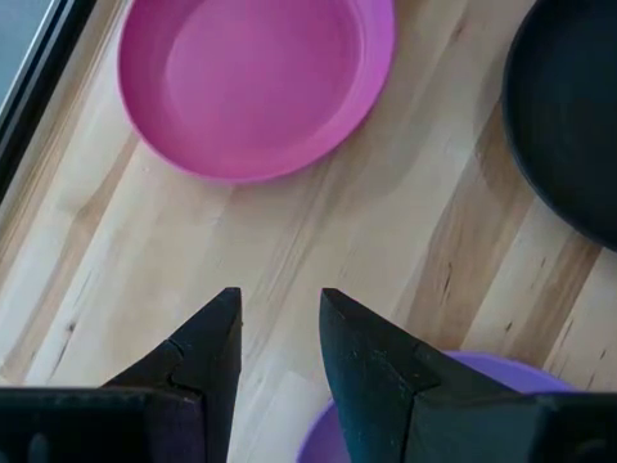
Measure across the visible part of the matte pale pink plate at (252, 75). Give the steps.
Actual size: about 18.2 cm
Edges: (121, 91), (379, 91)
Size in pixels = 379 - 121 = 258 px
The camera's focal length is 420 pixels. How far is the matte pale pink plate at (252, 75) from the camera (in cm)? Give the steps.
Distance from the camera = focal length * actual size / size in pixels = 420 * 18.2 / 258 = 29.6 cm
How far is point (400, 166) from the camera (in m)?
0.277
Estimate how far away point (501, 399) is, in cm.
4.3
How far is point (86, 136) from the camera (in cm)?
33.8
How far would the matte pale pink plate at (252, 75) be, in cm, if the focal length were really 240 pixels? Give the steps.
Distance from the camera = focal length * actual size / size in pixels = 240 * 18.2 / 258 = 16.9 cm
